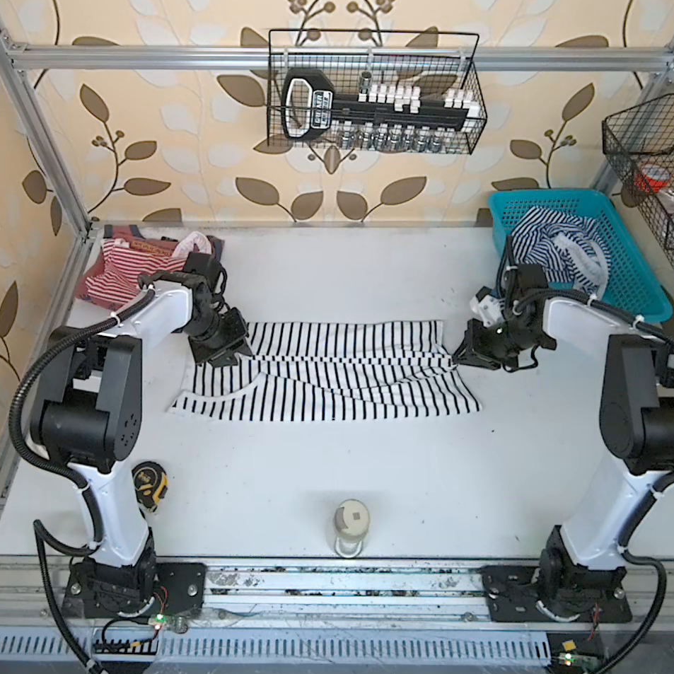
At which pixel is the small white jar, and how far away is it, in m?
(351, 516), 0.722 m
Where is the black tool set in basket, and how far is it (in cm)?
(378, 115), 85.0 cm
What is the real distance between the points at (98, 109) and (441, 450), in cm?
91.8
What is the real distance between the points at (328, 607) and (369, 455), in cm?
24.7
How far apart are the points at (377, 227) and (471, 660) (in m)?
0.836
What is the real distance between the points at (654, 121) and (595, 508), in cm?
72.7
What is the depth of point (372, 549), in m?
0.789
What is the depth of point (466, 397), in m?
0.930
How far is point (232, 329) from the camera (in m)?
0.869
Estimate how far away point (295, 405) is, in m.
0.936
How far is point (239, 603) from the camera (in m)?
0.753
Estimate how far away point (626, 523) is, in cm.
58.4
